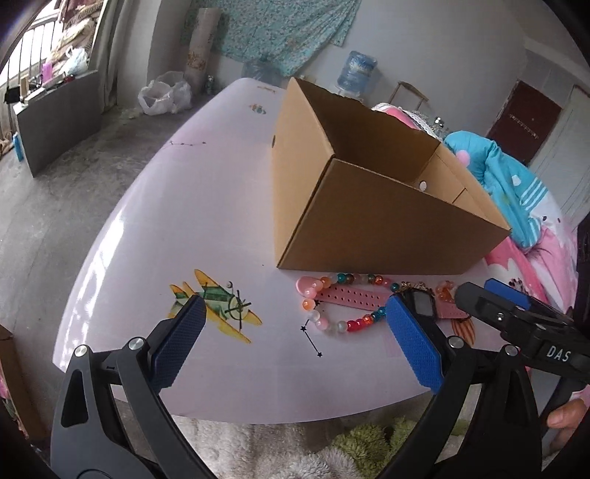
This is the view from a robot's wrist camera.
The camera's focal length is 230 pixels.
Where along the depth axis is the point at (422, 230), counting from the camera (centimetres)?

About 17.8 centimetres from the camera.

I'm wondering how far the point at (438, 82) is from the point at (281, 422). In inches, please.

About 105.7 inches.

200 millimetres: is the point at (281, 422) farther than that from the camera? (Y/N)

N

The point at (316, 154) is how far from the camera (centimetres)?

Looks like 14.2 centimetres.

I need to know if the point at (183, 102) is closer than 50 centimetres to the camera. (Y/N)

N

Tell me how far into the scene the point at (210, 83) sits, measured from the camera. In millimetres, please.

Depth: 1452 millimetres.

